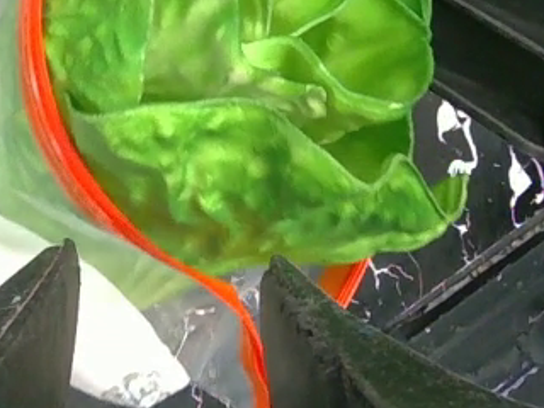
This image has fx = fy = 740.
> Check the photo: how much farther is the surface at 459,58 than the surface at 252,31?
The surface at 459,58 is farther by 3.3 cm.
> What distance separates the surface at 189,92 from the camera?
About 16.1 cm.
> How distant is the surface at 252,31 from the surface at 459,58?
6.3 cm or so.
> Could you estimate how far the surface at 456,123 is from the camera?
Roughly 39.4 cm from the viewpoint.
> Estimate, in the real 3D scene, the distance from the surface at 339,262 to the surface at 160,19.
~7.2 cm
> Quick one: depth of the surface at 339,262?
Looks like 18.1 cm.
